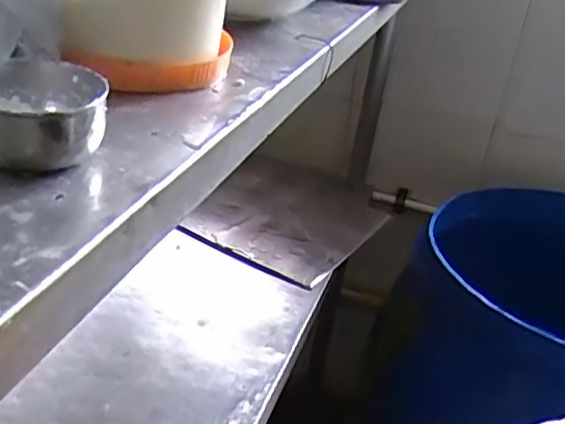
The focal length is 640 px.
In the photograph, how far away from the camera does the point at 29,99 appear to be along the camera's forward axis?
343 millimetres

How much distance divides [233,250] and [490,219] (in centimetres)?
42.9

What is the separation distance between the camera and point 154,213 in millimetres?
317

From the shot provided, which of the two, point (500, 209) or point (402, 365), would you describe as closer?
point (500, 209)

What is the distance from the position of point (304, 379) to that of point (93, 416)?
96.9 centimetres

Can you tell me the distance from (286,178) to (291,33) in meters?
0.671

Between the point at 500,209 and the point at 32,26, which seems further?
the point at 500,209

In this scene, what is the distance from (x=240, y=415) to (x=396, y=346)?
2.610ft

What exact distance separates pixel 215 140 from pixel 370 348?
49.16 inches

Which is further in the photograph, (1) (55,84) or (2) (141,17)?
(2) (141,17)

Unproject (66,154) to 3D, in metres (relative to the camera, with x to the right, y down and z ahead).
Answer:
(-0.106, -0.028, 0.311)

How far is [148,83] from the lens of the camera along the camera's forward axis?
41.2 centimetres

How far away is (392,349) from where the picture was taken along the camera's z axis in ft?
4.981

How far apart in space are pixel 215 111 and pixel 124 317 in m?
0.584

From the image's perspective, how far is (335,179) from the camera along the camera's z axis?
1.396 meters

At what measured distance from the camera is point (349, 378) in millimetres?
1642

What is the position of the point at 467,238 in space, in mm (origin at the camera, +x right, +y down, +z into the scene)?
(303, 43, 1066)

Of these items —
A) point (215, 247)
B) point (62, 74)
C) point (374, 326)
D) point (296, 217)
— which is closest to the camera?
point (62, 74)

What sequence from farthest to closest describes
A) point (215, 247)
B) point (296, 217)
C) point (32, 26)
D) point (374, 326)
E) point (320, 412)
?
1. point (320, 412)
2. point (374, 326)
3. point (296, 217)
4. point (215, 247)
5. point (32, 26)

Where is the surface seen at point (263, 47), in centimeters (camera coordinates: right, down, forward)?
(-1.7, -14.2, 55.3)

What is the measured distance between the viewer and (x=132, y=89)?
0.410 m

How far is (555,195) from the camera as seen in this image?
112.6 cm

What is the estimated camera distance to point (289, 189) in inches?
48.98
